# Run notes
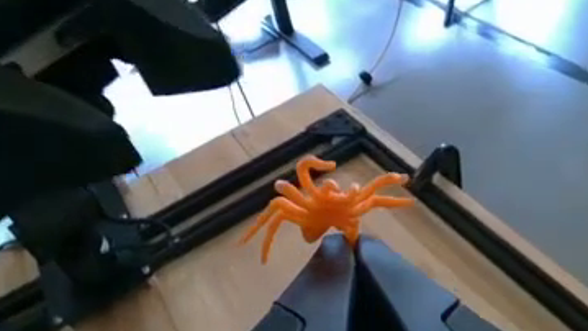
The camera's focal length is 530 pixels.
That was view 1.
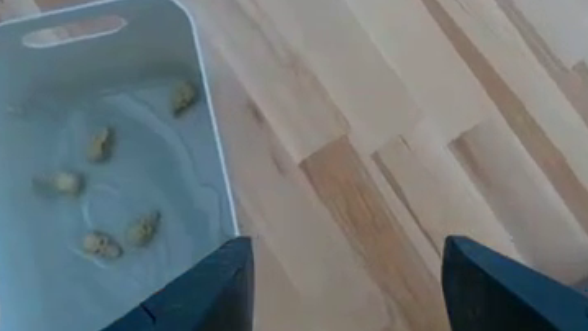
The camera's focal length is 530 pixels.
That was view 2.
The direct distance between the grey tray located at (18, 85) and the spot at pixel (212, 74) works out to 0.4 feet.
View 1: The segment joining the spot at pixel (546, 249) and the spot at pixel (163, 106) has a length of 5.8 feet.
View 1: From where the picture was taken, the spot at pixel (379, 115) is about 7.0 feet away.
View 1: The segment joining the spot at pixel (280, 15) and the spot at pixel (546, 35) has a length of 4.1 feet.
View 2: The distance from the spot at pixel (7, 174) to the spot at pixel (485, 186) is 1.0 feet.
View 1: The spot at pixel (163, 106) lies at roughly 8.4 feet from the camera.
